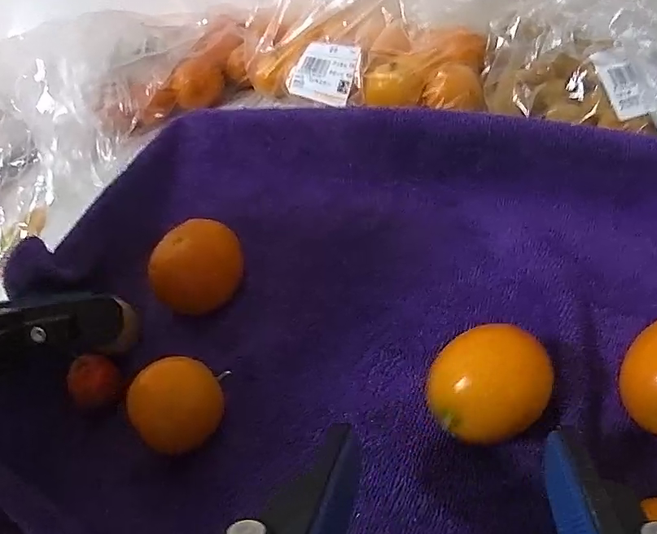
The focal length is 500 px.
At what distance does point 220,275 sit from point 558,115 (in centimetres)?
16.4

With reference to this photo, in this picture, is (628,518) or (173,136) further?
(173,136)

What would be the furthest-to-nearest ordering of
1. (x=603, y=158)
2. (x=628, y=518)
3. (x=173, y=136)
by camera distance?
(x=173, y=136), (x=603, y=158), (x=628, y=518)

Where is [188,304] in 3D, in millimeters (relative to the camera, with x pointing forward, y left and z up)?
(196, 57, -14)

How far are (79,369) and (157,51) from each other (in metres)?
0.254

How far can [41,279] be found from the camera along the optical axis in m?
0.208

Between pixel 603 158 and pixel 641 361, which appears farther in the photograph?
pixel 603 158

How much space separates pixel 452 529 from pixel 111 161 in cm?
32.3

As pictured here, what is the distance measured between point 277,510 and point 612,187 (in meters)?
0.163

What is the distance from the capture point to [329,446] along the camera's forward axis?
0.341 feet

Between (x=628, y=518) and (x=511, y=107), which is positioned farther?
(x=511, y=107)

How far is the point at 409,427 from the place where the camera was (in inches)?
5.76

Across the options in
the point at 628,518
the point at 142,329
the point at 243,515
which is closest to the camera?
the point at 628,518

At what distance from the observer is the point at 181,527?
0.478 ft

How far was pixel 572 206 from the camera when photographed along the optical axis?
179mm

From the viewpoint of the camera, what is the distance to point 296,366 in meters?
0.175

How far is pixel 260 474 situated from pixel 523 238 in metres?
0.128

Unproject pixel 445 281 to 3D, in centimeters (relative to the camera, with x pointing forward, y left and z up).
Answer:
(18.1, -4.3, -0.5)

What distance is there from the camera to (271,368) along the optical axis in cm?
17.7

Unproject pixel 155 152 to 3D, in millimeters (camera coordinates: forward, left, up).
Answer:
(264, 99, 63)

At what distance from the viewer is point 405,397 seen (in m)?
0.154

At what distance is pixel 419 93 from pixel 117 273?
0.596 ft

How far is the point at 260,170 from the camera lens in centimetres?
25.0
